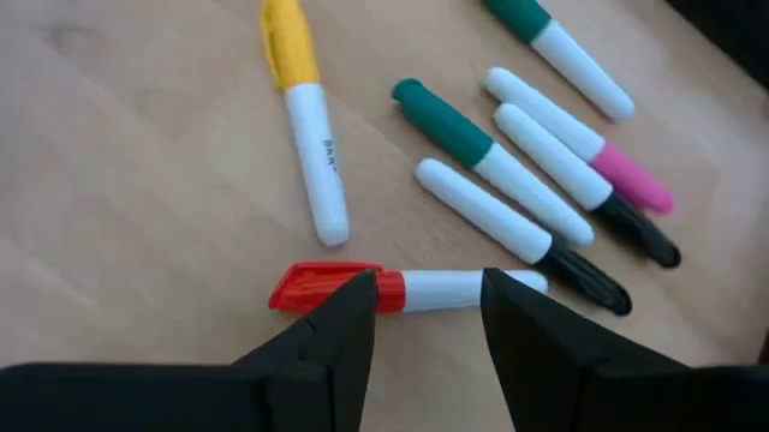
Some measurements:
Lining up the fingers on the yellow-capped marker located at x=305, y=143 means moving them 4 centimeters left and 3 centimeters up.
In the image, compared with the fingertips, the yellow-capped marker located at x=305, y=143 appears higher.
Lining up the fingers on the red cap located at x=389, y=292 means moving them 1 centimeter left and 1 centimeter down.
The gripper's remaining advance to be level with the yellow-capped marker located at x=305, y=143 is 3 centimeters.
